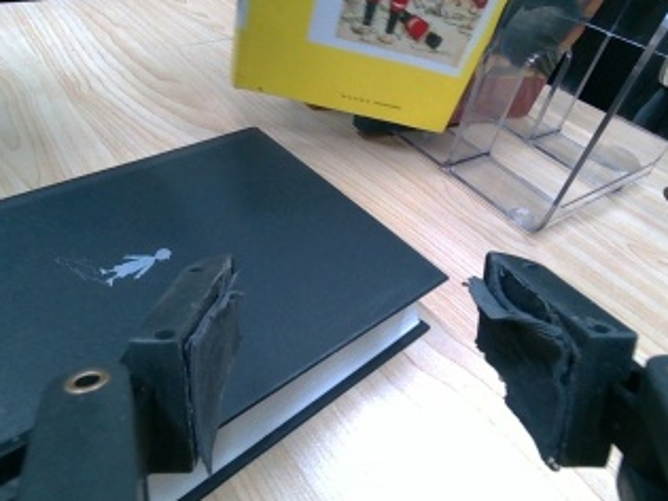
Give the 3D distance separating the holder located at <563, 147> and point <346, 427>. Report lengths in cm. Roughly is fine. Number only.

31

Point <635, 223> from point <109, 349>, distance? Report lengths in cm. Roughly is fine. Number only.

33

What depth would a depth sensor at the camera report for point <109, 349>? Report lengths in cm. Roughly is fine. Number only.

15

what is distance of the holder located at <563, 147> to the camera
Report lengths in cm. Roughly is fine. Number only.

38

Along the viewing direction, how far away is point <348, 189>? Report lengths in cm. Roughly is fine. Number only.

30

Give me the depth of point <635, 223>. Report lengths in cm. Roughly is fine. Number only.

32

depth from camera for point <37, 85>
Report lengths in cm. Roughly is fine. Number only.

34

